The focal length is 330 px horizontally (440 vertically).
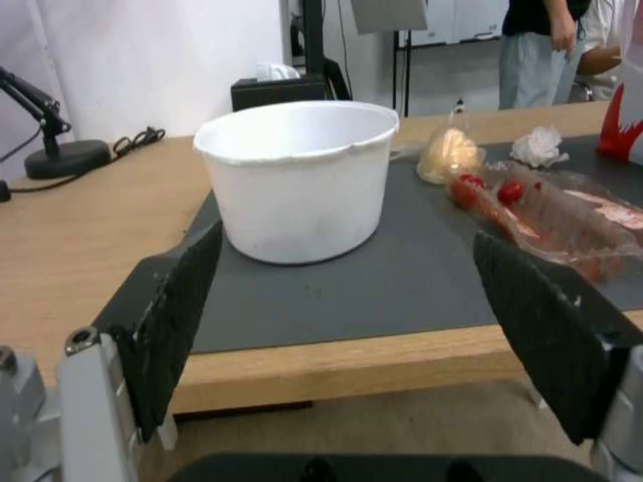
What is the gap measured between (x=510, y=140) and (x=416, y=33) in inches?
93.14

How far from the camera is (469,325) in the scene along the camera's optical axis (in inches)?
9.97

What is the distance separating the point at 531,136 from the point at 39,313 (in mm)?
641

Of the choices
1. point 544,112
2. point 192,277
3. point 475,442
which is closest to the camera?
point 192,277

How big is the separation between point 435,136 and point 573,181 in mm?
181

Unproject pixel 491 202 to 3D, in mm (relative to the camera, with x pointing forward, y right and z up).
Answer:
(357, 186, 31)

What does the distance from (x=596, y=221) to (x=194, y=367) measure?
37.6 centimetres

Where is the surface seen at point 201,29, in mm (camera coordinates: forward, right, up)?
(751, -281, 369)

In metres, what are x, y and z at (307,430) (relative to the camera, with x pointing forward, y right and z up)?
(1.129, -0.050, -0.498)

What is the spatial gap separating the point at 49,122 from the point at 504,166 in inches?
32.05

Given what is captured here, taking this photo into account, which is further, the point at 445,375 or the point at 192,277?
the point at 445,375

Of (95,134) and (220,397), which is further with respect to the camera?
(95,134)

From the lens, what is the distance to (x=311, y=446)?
3.568 feet

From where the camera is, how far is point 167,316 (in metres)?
0.088

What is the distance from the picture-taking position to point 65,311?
1.007 feet

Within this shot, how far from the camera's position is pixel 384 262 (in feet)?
1.065

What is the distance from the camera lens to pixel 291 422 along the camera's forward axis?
3.776 ft

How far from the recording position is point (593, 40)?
5.543ft

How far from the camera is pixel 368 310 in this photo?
0.276 meters

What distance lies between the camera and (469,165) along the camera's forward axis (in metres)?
0.446

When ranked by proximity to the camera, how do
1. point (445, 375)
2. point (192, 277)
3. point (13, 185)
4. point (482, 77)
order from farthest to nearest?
point (482, 77), point (13, 185), point (445, 375), point (192, 277)

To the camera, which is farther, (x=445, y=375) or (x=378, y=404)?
(x=378, y=404)

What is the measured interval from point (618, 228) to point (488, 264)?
285 millimetres
